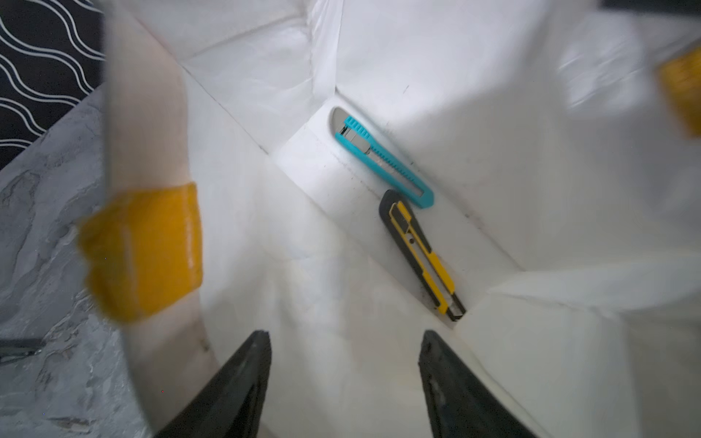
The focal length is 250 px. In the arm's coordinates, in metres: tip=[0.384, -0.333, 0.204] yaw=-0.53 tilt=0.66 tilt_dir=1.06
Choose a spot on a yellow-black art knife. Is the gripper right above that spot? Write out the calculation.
Yellow-black art knife: at (420, 254)
Going straight down, the gripper lands at: (348, 289)
Error right in the image ≈ 0.082 m
Error up in the image ≈ 0.036 m
Image right, in the arm's axes = (cos(yaw), sin(yaw)) = (cos(-0.53), sin(-0.53)) = (0.863, -0.506)
Image up, in the arm's axes = (-sin(yaw), cos(yaw)) = (0.506, 0.863)
Move = error right · image right + error up · image up = 0.082 · (0.863, -0.506) + 0.036 · (0.506, 0.863) = (0.089, -0.010) m
Goal = tip + move = (0.384, -0.333) + (0.089, -0.010) = (0.473, -0.343) m
Length of the move = √(0.089² + (-0.010)²) = 0.090 m
Lined up (within 0.02 m)? 0.090 ≥ 0.02, so no
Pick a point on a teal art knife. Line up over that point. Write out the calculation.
Teal art knife: at (382, 157)
Going straight down, the gripper lands at: (348, 289)
Error right in the image ≈ 0.042 m
Error up in the image ≈ 0.144 m
Image right, in the arm's axes = (cos(yaw), sin(yaw)) = (cos(-0.53), sin(-0.53)) = (0.863, -0.506)
Image up, in the arm's axes = (-sin(yaw), cos(yaw)) = (0.506, 0.863)
Move = error right · image right + error up · image up = 0.042 · (0.863, -0.506) + 0.144 · (0.506, 0.863) = (0.109, 0.103) m
Goal = tip + move = (0.384, -0.333) + (0.109, 0.103) = (0.493, -0.230) m
Length of the move = √(0.109² + 0.103²) = 0.150 m
Lined up before the move (within 0.02 m)? 0.150 ≥ 0.02, so no
